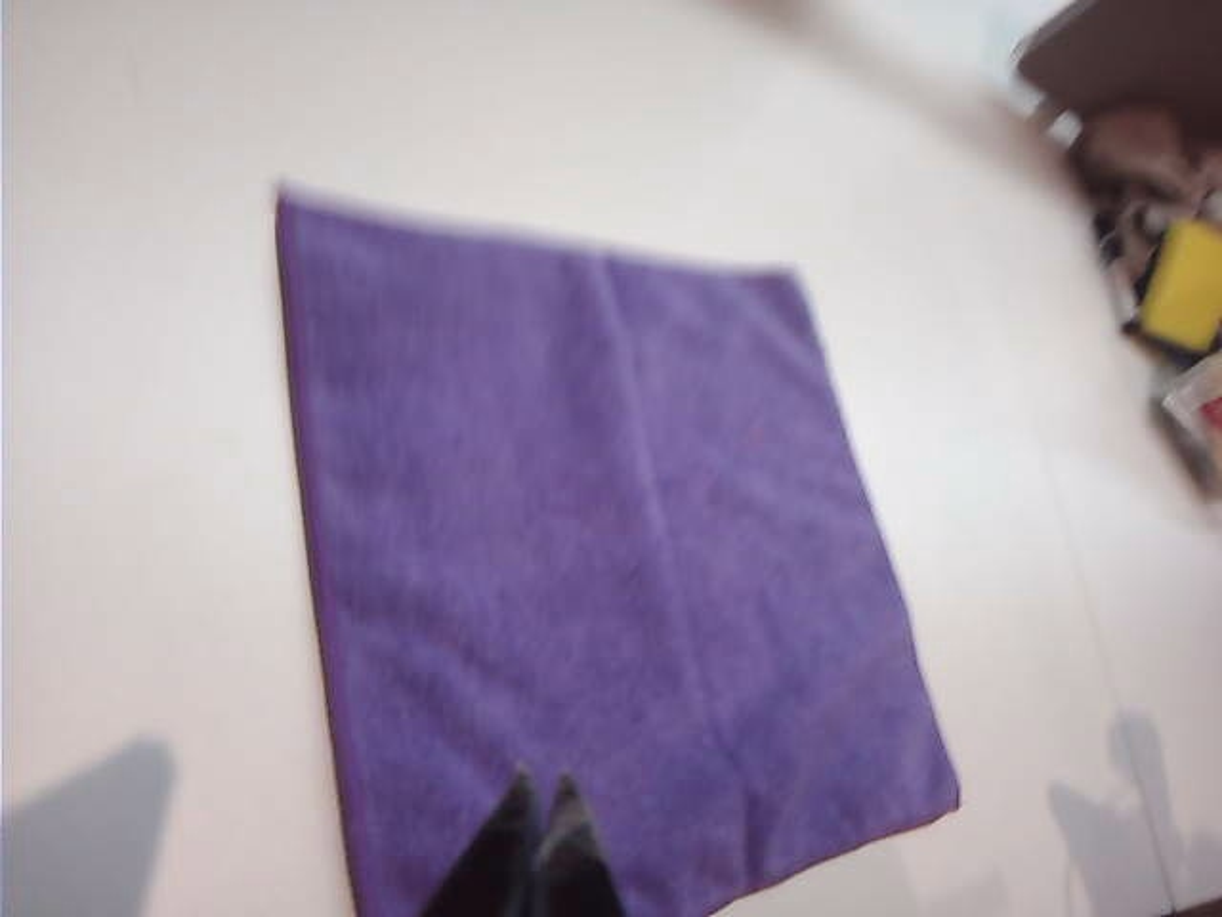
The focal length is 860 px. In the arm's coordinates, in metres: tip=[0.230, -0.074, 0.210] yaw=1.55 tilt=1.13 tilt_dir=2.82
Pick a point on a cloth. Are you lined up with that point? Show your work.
Cloth: pixel (594, 554)
Spot straight below the gripper: (201, 897)
Offset right in the picture ≈ 0.113 m
Offset up in the picture ≈ 0.127 m
Picture right, in the arm's axes = (cos(yaw), sin(yaw)) = (cos(1.55), sin(1.55)) = (0.021, 1.000)
Picture up, in the arm's axes = (-sin(yaw), cos(yaw)) = (-1.000, 0.021)
Move = offset right × picture right + offset up × picture up = 0.113 × (0.021, 1.000) + 0.127 × (-1.000, 0.021) = (-0.125, 0.116) m
Target = tip + move = (0.230, -0.074) + (-0.125, 0.116) = (0.105, 0.042) m
Distance to move = √((-0.125)² + 0.116²) = 0.171 m
Lined up (within 0.02 m)? 0.171 ≥ 0.02, so no
